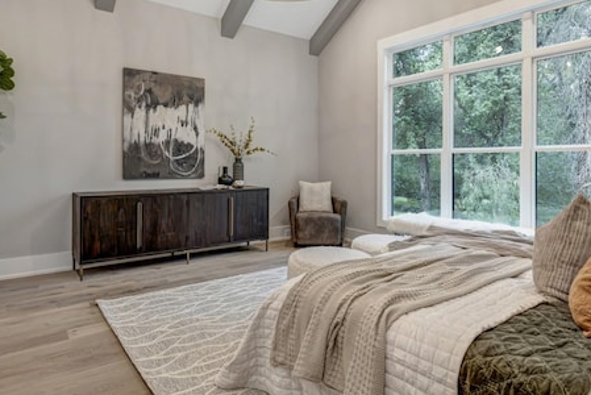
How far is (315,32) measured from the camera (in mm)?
5805

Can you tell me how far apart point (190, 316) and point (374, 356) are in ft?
5.82

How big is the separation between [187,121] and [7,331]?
2905 millimetres

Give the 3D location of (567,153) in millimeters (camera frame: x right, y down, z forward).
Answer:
(2493, -428, 3855)

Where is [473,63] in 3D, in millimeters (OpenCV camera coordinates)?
(1923, -1477, 4376)

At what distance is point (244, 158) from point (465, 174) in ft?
9.02

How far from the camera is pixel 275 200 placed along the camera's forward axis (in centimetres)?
579

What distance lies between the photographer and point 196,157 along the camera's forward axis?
486 centimetres

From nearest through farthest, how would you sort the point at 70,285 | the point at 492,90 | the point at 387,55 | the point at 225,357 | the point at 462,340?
the point at 462,340 → the point at 225,357 → the point at 70,285 → the point at 492,90 → the point at 387,55

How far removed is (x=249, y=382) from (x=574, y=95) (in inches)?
148

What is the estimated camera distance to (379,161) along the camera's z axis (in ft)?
17.2

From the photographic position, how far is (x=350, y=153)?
18.6 feet

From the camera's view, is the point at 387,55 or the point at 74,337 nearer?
the point at 74,337

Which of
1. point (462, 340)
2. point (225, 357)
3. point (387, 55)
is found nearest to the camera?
point (462, 340)

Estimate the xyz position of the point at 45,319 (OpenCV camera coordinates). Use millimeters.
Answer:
(-1857, 897, 2809)

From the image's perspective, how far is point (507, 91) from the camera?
419cm

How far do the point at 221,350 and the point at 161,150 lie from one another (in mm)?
2843

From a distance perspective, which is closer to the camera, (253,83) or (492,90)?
(492,90)

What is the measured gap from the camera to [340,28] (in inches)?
222

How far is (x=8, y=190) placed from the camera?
12.0 feet

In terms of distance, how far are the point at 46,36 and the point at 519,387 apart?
4654mm

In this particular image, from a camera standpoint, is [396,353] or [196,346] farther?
[196,346]

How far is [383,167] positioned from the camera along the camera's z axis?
206 inches
